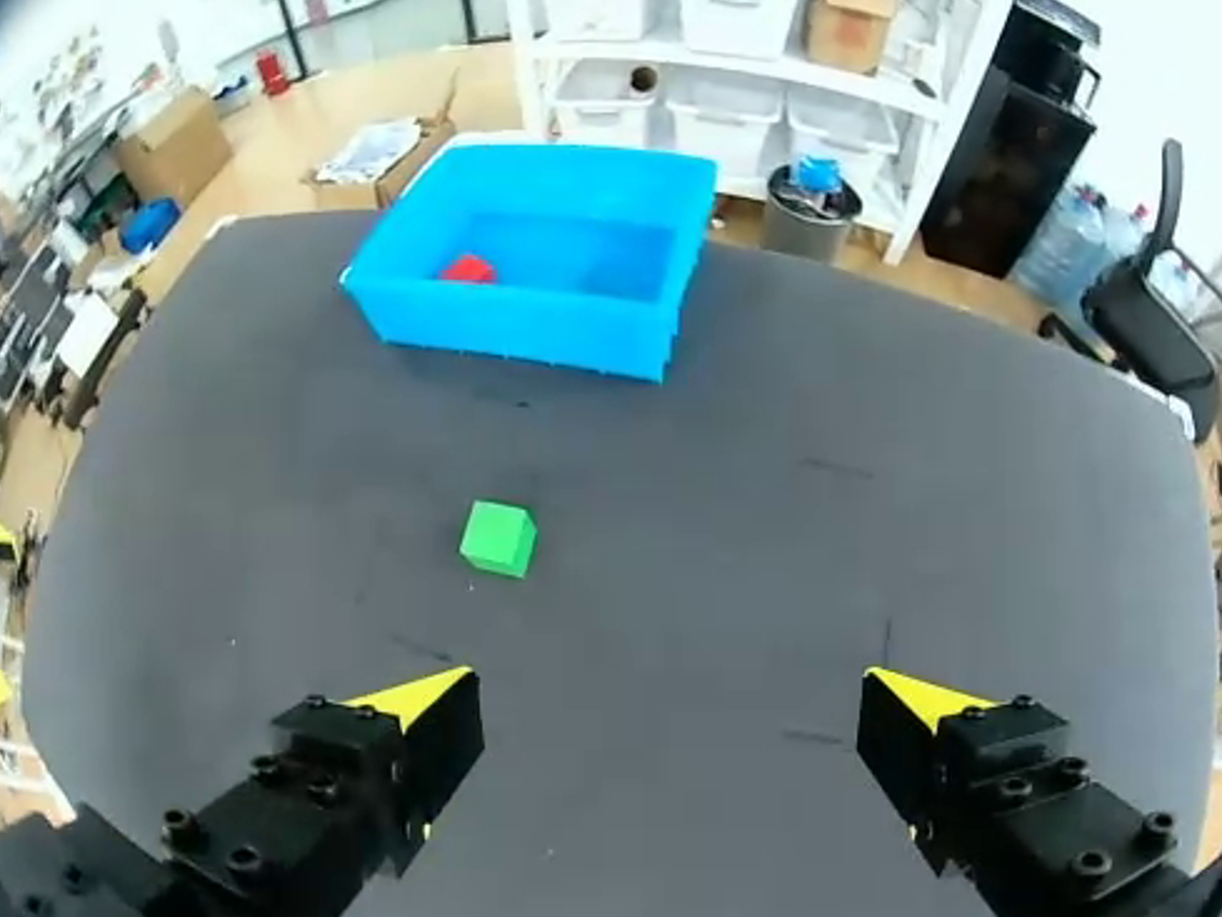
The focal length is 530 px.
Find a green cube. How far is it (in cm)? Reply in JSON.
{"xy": [498, 545], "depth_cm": 25.2}
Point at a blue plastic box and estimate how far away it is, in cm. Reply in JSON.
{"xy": [591, 233], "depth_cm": 38.2}
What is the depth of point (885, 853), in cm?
22.3
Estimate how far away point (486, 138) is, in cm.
135.8
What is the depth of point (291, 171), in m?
1.520
